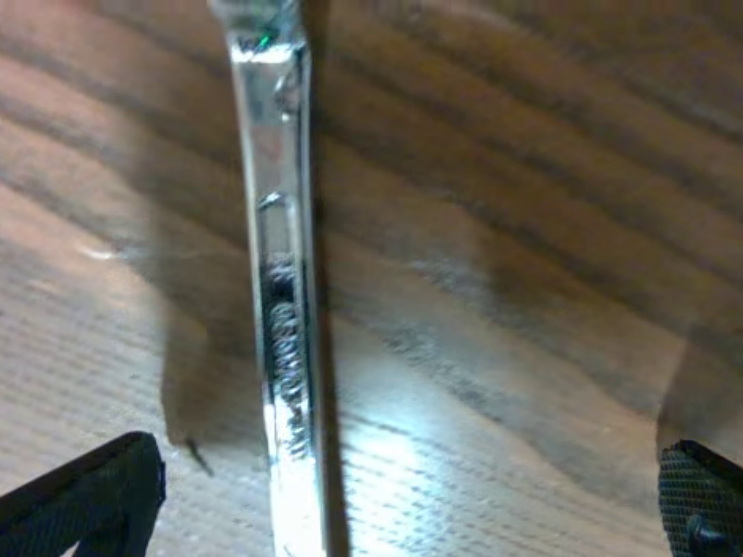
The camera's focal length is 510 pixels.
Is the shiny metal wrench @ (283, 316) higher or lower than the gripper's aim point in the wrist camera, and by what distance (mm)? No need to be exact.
Up: 28 millimeters
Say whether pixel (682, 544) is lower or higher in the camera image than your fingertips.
Lower
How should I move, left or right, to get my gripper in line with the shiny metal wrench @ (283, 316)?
Left
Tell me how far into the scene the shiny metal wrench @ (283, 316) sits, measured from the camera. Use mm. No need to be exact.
89 millimeters
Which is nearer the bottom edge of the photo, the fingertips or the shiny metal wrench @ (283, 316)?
The fingertips
